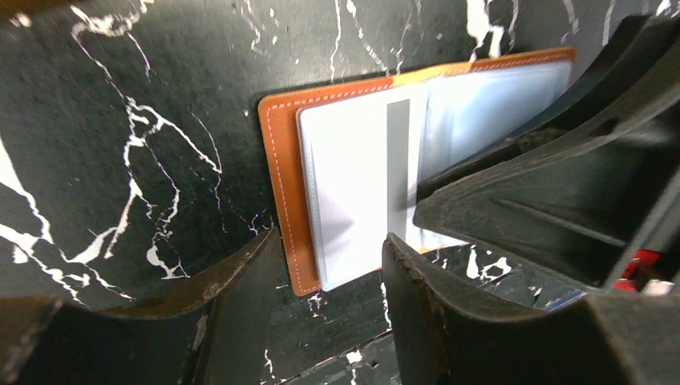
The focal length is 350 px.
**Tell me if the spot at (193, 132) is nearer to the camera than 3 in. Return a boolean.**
false

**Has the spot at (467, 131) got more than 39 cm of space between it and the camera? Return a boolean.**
false

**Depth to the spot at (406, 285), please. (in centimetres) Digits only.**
9.9

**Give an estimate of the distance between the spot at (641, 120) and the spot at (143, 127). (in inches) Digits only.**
6.6

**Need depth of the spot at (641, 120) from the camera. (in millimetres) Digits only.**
109

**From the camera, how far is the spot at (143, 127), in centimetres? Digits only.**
12.6

